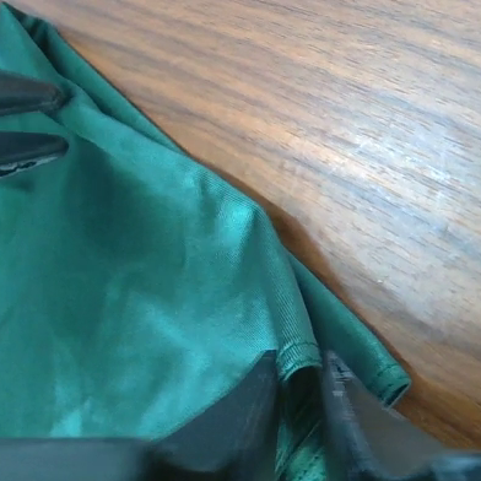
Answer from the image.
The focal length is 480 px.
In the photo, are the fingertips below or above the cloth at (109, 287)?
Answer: The fingertips appear below the cloth at (109, 287) in the photo.
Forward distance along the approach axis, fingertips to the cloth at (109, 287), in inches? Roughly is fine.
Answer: I'd say 2 inches.
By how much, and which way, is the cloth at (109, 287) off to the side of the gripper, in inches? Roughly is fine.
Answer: It comes to 3 inches to the left.
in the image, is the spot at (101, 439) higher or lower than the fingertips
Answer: In the image, the spot at (101, 439) appears lower than the fingertips.
